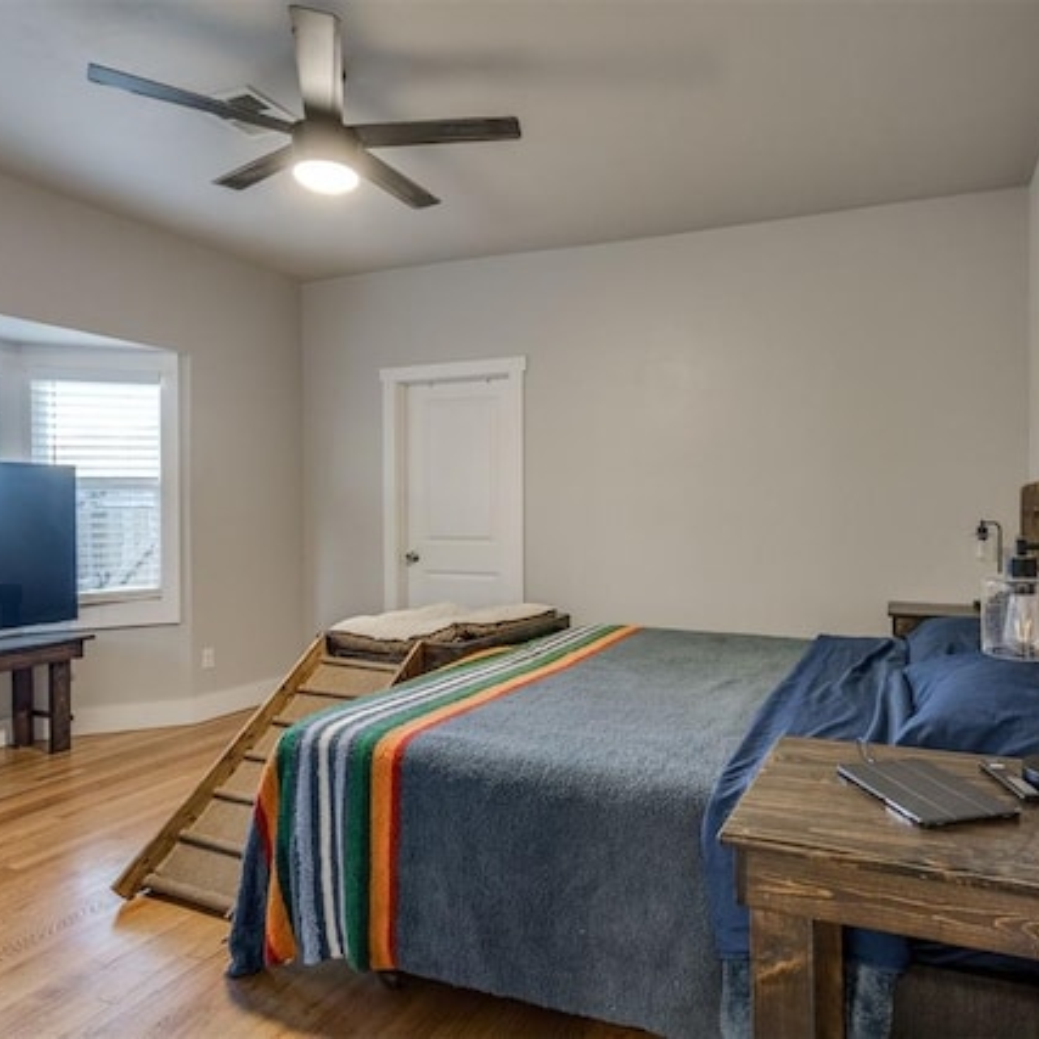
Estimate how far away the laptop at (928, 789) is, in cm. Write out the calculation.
Edge pixels: (837, 768), (1020, 813)
Real size: about 31.5 cm
Size in the image = sqrt((1020 - 837)^2 + (813 - 768)^2) = 188 px
Focal length: about 740 px
Depth = focal length * real size / size in the image = 740 * 31.5 / 188 = 124.0 cm
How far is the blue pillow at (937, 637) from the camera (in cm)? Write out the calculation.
Edge pixels: (904, 644), (979, 632)
Real size: about 24.7 cm
Size in the image = sqrt((979 - 904)^2 + (644 - 632)^2) = 76 px
Depth = focal length * real size / size in the image = 740 * 24.7 / 76 = 240.5 cm
